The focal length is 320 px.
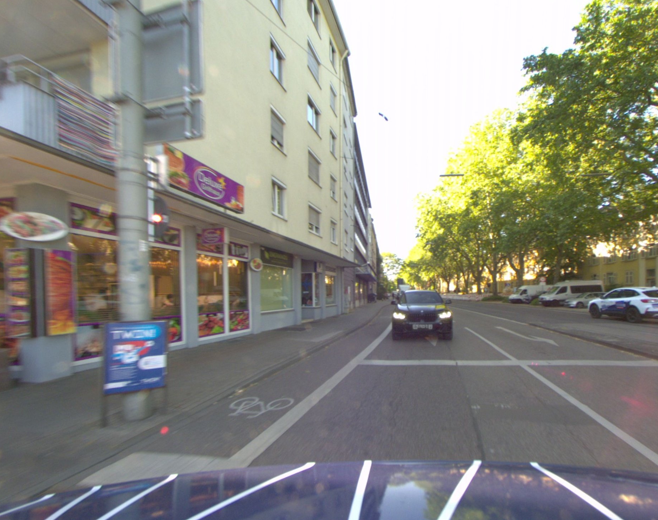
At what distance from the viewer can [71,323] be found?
20.0 feet

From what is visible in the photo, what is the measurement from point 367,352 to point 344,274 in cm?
1324

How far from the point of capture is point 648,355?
683 centimetres

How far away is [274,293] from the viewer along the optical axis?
14236mm

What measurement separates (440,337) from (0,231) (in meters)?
9.74

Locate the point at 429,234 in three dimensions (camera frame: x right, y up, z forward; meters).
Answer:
(21.93, 5.47, 68.59)

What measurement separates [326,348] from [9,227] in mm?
6920

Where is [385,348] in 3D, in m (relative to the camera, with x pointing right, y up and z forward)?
(1.91, -2.92, 10.25)

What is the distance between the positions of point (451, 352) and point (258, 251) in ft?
24.0

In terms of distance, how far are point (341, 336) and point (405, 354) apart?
10.7 feet

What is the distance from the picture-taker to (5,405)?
16.6 ft

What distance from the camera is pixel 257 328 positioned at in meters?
11.5

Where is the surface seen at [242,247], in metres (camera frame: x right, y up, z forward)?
(-2.77, 0.36, 11.25)

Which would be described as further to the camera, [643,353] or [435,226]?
[435,226]

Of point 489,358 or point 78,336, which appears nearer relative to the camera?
point 78,336

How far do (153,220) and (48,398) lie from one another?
11.2 feet

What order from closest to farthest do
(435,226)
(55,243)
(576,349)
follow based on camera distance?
(55,243)
(576,349)
(435,226)

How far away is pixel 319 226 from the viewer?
18.2 metres

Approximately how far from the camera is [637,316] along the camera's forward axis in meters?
12.6

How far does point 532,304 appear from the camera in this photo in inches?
1365

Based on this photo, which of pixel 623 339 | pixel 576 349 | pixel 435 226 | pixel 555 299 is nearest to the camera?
pixel 576 349

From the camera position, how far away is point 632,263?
3574 cm

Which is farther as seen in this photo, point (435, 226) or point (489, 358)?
point (435, 226)
